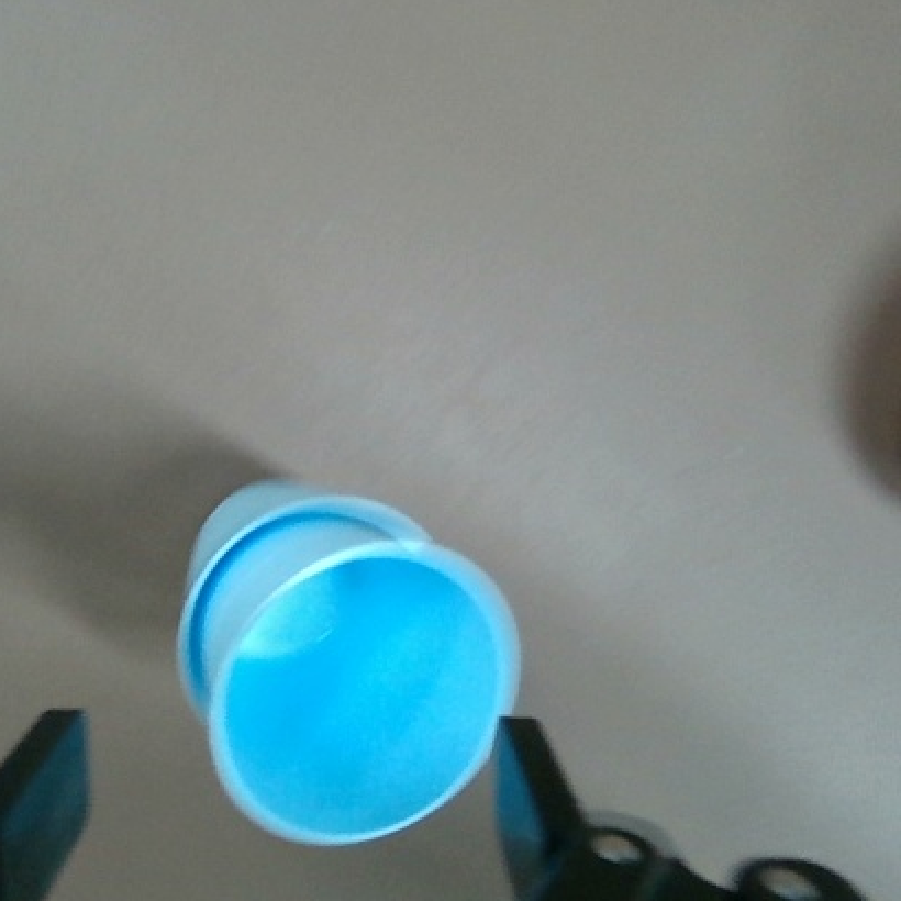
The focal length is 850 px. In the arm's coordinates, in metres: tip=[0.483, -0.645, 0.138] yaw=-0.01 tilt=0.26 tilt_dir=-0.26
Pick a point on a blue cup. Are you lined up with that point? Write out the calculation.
Blue cup: at (350, 651)
Going straight down, the gripper lands at: (215, 569)
Gap right in the image ≈ 0.040 m
Gap up in the image ≈ -0.023 m
Image right, in the arm's axes = (cos(yaw), sin(yaw)) = (cos(-0.01), sin(-0.01)) = (1.000, -0.010)
Image up, in the arm's axes = (-sin(yaw), cos(yaw)) = (0.010, 1.000)
Move = gap right · image right + gap up · image up = 0.040 · (1.000, -0.010) + (-0.023) · (0.010, 1.000) = (0.040, -0.023) m
New position = tip + move = (0.483, -0.645) + (0.040, -0.023) = (0.523, -0.668) m
Distance to move = √(0.040² + (-0.023)²) = 0.046 m
Lined up (within 0.02 m)? 0.046 ≥ 0.02, so no
